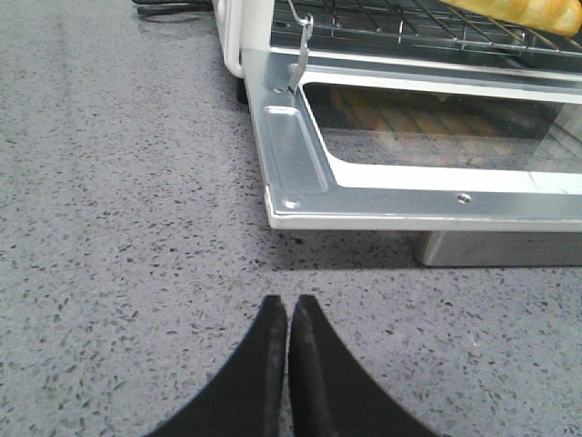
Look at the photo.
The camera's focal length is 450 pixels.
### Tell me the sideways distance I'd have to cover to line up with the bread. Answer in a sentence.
With respect to the gripper tips, the lateral displacement of the bread is 17 centimeters right.

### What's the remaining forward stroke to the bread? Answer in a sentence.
Projected onto the approach axis, the distance from the fingertips to the bread comes to 21 centimeters.

